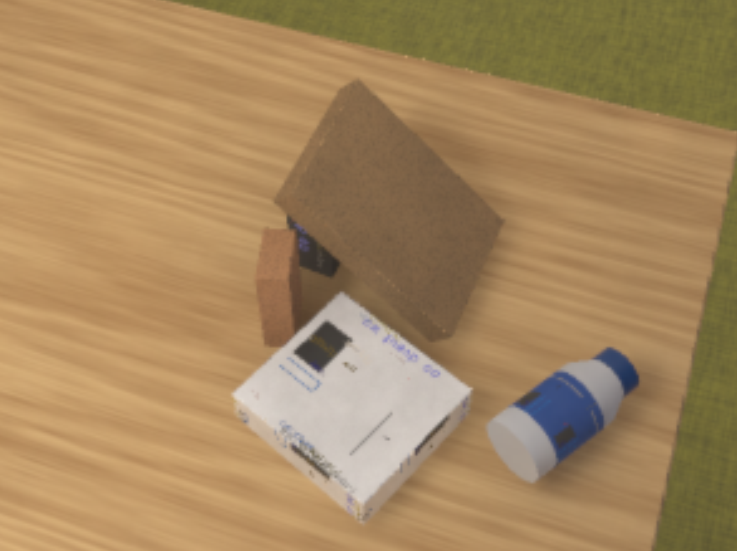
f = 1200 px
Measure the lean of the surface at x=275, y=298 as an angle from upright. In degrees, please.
0
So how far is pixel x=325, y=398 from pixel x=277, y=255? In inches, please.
3.6
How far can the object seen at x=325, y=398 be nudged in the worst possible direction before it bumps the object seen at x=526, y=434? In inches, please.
0.7
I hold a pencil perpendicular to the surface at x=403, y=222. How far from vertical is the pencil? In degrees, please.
42
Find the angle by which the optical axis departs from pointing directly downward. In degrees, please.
34
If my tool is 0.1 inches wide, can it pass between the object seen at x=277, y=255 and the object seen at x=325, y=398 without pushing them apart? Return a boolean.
true
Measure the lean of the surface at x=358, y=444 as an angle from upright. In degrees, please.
90
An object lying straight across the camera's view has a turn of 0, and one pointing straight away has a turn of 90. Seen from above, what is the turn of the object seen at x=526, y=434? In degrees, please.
39
